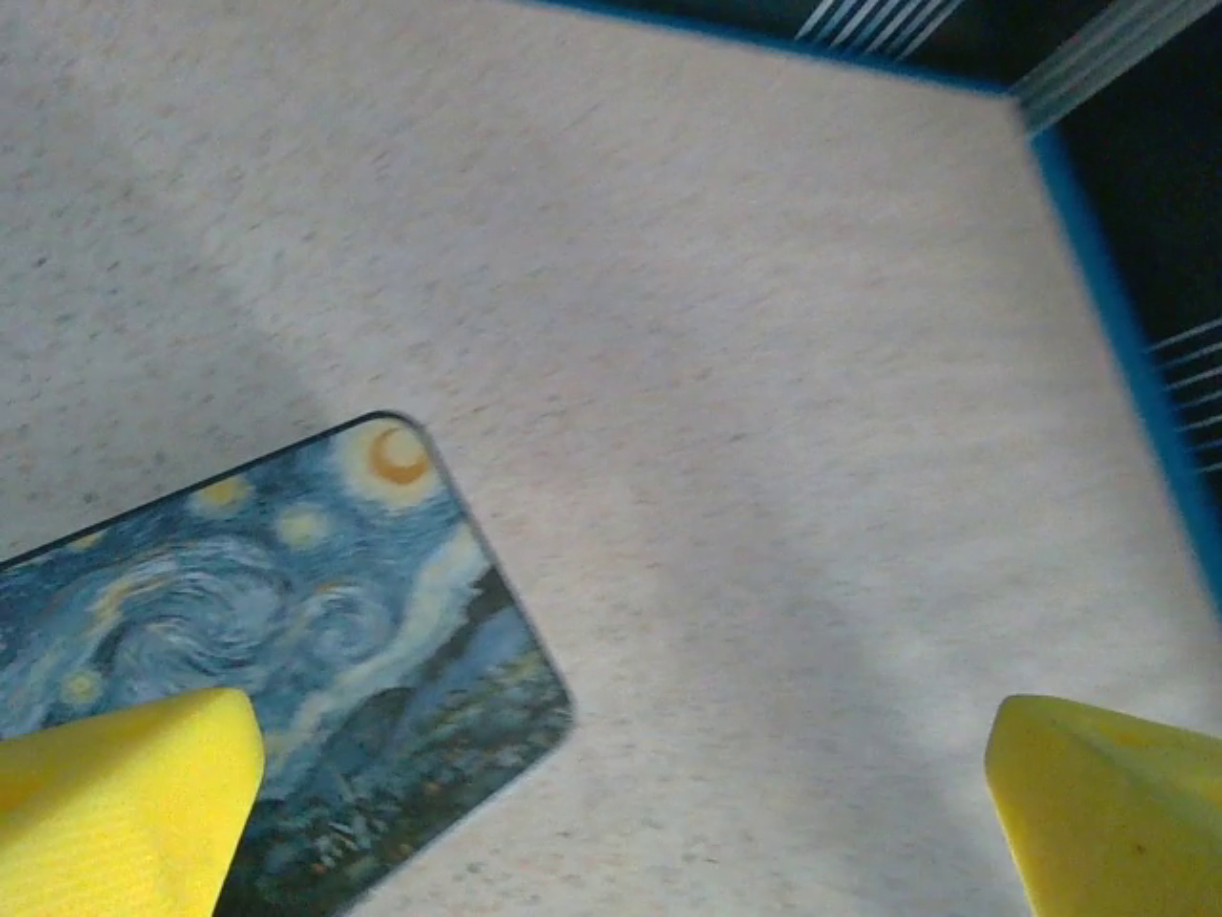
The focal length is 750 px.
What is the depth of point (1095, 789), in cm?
7.3
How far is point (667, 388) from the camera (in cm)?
40.0
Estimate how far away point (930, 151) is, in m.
0.580
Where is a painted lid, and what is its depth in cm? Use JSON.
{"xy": [249, 610], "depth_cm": 21.7}
